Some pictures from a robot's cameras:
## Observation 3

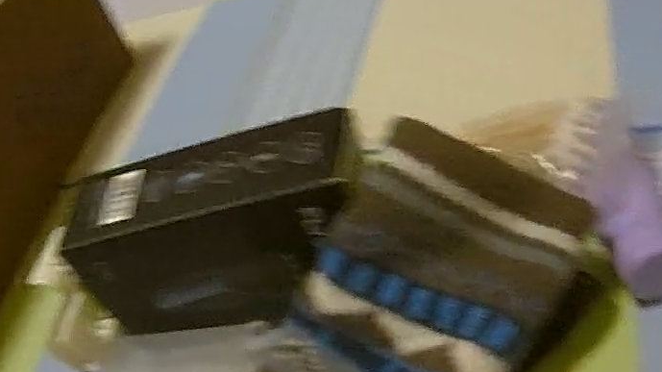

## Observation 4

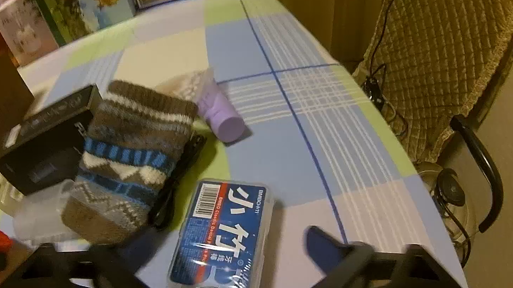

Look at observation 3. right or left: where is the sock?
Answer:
Right.
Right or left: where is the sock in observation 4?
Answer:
Left.
